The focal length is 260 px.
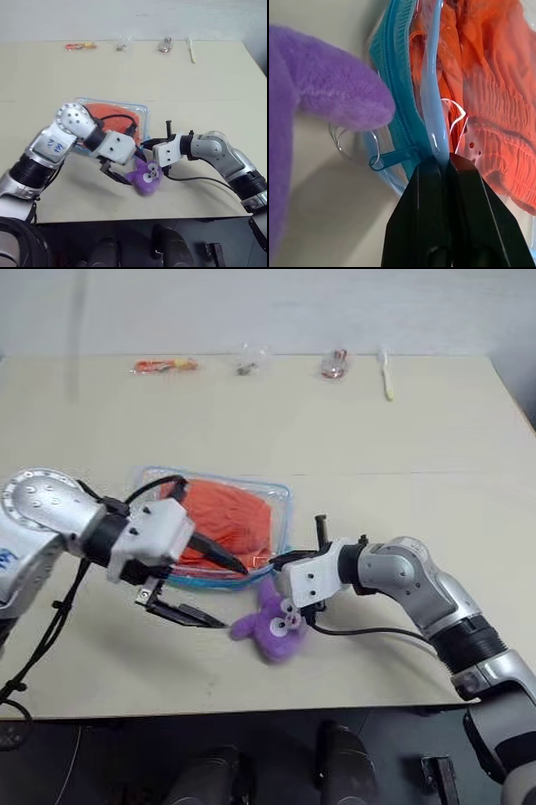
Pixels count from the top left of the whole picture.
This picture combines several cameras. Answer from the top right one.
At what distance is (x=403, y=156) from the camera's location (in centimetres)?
10.2

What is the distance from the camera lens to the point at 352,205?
11.8 centimetres

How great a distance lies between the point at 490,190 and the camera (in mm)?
72

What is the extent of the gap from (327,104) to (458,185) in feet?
0.165

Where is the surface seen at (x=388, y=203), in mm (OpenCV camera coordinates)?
(-7, 34, 127)

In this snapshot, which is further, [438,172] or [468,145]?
[468,145]

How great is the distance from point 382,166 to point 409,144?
0.059 ft

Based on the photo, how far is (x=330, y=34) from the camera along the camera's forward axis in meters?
0.132

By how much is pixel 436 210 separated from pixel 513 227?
0.019 m

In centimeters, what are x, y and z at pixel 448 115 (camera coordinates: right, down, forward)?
(2.0, -0.8, 11.3)

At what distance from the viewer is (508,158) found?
0.139 metres

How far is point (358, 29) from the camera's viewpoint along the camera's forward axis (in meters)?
0.145

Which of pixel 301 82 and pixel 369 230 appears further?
pixel 369 230

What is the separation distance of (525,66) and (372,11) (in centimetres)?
10.0

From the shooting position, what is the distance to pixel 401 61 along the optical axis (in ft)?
0.350

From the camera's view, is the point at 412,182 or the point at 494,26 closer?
the point at 412,182

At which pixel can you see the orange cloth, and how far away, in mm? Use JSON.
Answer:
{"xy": [503, 94], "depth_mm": 142}

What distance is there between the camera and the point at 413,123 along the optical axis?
99mm
